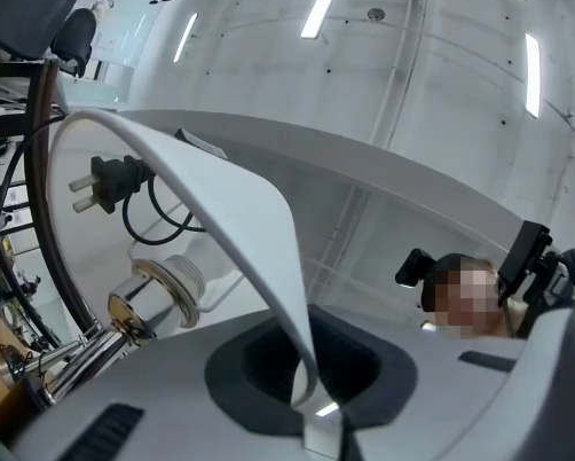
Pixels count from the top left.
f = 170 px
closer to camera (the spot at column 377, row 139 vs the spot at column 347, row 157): the spot at column 347, row 157
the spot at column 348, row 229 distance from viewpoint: 2.3 m
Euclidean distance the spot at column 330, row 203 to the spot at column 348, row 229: 0.4 m
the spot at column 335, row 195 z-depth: 2.3 m
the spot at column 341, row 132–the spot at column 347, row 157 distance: 1.6 m
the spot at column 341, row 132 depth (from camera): 2.2 m
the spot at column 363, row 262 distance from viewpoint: 2.3 m
